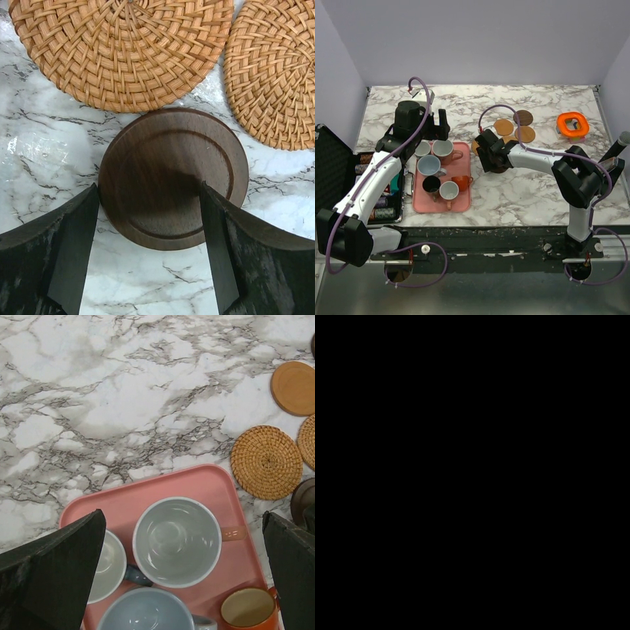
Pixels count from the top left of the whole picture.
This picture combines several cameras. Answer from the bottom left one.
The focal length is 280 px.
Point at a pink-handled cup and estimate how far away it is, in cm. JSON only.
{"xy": [176, 541], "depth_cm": 31.4}
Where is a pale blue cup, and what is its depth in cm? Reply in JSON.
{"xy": [149, 623], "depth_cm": 29.6}
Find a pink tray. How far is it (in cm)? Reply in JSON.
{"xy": [200, 480], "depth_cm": 37.1}
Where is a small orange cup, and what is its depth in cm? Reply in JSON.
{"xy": [248, 616], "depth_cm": 31.7}
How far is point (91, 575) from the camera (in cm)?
13.1
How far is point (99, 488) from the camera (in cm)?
35.0
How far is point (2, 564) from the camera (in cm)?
8.0
